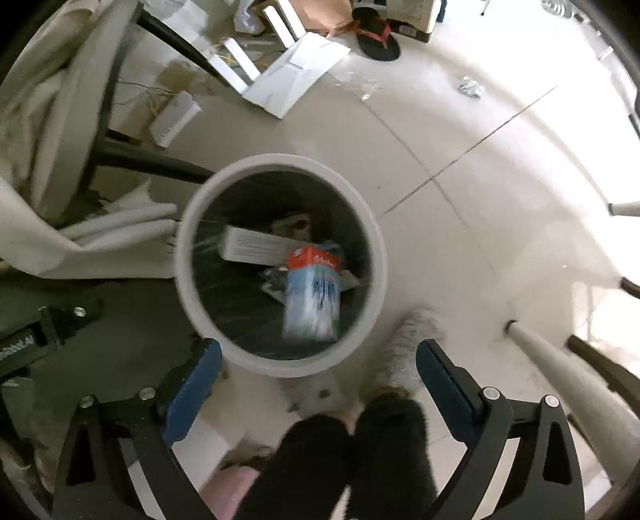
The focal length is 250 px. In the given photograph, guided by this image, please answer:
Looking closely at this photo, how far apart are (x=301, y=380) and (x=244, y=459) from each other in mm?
436

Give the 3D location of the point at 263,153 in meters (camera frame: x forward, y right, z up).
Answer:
(0.505, -0.127, 0.271)

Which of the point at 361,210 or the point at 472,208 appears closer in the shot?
the point at 361,210

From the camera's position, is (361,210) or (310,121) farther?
(310,121)

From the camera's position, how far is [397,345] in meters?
0.456

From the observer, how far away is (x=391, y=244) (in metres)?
0.481

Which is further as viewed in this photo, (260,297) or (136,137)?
(136,137)

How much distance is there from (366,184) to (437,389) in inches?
17.75

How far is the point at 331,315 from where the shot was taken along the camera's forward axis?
0.898 feet

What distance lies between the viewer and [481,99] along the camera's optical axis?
14.85 inches

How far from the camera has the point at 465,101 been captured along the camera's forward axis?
15.33 inches

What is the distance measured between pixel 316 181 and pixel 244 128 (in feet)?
1.307

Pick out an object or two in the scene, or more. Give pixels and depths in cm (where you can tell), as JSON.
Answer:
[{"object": "white table leg", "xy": [560, 352]}, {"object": "round white trash bin", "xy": [188, 275], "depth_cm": 28.6}, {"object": "white box", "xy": [256, 246], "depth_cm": 33.4}, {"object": "milk carton", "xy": [314, 296], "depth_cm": 25.6}]

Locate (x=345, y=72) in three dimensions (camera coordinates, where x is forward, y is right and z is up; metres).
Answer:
(0.435, 0.061, 0.466)

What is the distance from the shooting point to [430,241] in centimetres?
46.3

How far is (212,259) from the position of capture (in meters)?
0.322

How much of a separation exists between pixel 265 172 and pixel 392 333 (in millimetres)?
409

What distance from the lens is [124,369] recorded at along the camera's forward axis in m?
0.334
